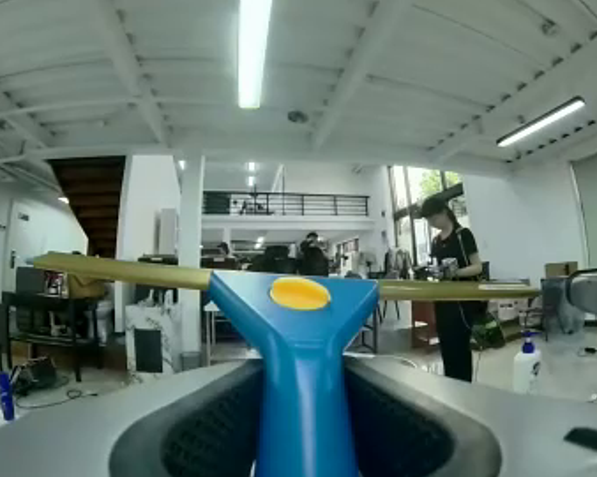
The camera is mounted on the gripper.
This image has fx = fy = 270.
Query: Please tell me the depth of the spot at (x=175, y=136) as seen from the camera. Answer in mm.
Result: 3299 millimetres.
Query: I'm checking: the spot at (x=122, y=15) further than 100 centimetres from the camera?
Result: Yes.
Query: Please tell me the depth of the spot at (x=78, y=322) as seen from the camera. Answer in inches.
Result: Its depth is about 111.1 inches.
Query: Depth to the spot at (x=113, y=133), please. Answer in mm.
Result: Approximately 3100 millimetres.
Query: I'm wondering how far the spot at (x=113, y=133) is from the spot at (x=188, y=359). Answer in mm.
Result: Just about 3112 millimetres.
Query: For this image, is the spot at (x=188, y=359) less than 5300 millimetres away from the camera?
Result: Yes.
